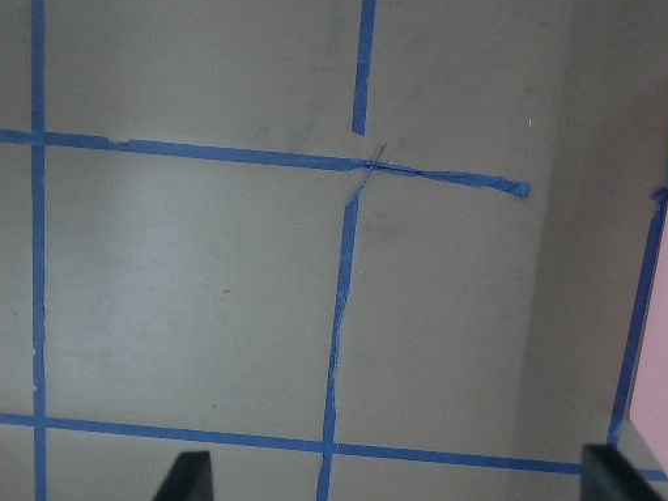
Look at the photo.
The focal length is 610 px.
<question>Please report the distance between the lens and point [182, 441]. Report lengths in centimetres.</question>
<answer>51.6 centimetres</answer>
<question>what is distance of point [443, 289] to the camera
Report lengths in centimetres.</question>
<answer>48.1 centimetres</answer>
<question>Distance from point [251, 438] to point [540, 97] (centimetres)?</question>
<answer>35.7 centimetres</answer>
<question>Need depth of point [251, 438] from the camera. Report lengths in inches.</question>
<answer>20.2 inches</answer>
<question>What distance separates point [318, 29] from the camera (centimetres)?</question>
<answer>44.3 centimetres</answer>
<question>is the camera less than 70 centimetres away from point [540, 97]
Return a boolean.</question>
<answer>true</answer>
